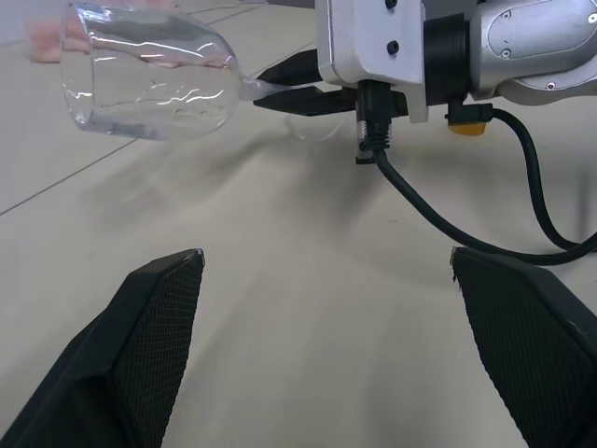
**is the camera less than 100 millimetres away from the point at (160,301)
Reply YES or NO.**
YES.

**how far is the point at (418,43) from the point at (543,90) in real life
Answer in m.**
Roughly 0.068 metres.

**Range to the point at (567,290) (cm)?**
I'd estimate 6.9 centimetres.

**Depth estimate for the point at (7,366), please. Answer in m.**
Close to 0.157 metres.

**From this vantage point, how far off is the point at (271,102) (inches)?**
9.5 inches, roughly.

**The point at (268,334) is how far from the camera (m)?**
Somewhere near 0.165 metres.

